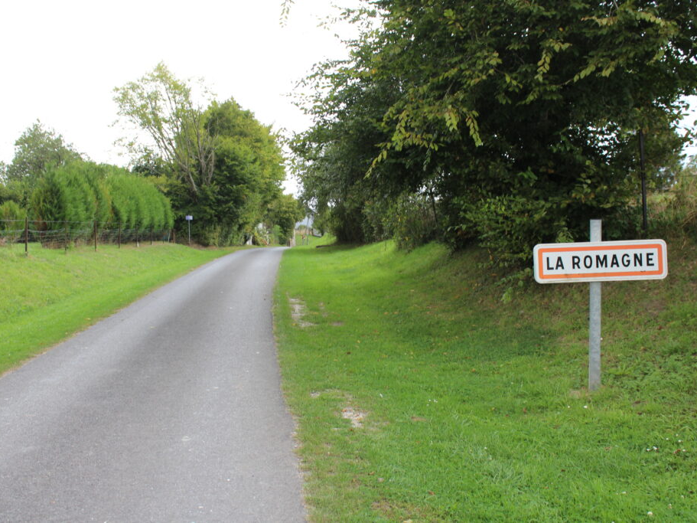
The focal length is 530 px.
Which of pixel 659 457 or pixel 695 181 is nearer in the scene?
pixel 659 457

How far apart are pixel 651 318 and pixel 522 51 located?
4175 mm

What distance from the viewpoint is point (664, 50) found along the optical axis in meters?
6.58

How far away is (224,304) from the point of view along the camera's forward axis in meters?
13.5

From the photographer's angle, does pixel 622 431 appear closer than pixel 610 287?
Yes

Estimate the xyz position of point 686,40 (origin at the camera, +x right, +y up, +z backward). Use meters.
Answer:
(4.59, 3.00, -7.27)

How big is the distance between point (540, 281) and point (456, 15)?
3.97m

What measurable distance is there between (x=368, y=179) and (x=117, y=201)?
22.3m

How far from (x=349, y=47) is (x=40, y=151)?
6122cm

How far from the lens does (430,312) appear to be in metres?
10.6

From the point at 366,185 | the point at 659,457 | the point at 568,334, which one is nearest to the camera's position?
the point at 659,457

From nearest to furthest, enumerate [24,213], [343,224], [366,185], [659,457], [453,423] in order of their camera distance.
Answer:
[659,457] → [453,423] → [366,185] → [24,213] → [343,224]

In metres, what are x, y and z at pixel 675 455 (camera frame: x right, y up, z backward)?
(2.36, -1.40, -3.86)

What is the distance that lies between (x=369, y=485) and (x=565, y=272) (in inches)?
114

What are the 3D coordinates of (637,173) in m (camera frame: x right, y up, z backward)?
(4.36, 1.33, -8.06)

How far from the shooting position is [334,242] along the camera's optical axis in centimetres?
4039

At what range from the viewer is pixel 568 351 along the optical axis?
22.0 ft

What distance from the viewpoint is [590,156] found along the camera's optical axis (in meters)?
9.04

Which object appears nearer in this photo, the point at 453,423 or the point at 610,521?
the point at 610,521

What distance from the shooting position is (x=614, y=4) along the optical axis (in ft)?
22.0

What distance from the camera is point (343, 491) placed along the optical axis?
3.72 meters

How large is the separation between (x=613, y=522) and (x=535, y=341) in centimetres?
443

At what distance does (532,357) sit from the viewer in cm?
692
